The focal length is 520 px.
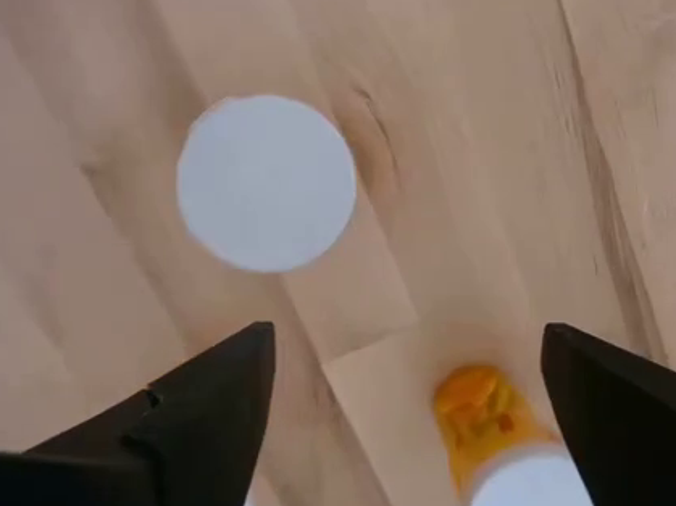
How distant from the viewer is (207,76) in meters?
0.19

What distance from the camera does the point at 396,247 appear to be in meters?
0.21

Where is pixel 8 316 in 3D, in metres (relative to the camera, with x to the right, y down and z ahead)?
(-0.127, 0.025, 0.210)

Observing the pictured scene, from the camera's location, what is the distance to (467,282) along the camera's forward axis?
0.22 m

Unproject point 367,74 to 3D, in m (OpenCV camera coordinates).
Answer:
(0.011, -0.065, 0.192)

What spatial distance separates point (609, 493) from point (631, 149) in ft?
0.54

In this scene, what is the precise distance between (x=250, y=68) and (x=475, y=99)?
8.4 cm

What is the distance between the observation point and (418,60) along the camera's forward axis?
0.19 m

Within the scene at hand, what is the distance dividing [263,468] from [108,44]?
182 mm

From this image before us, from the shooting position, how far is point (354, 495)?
0.24m

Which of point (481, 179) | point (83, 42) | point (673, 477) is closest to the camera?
point (673, 477)

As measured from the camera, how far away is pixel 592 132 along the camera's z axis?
203 millimetres

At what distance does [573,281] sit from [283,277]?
0.12 metres

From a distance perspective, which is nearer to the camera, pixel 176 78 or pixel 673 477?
pixel 673 477

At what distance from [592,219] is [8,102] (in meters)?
0.23

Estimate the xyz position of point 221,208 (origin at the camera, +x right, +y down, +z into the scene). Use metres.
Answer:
(-0.030, -0.011, 0.137)

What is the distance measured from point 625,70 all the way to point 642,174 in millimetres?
43

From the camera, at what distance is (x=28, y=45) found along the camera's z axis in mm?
183

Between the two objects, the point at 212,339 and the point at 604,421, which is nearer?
the point at 604,421

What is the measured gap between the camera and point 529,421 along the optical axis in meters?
0.19

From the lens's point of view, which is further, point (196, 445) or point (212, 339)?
point (212, 339)

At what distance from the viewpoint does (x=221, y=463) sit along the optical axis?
77 mm

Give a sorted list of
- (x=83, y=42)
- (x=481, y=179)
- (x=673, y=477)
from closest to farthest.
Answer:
(x=673, y=477) → (x=83, y=42) → (x=481, y=179)
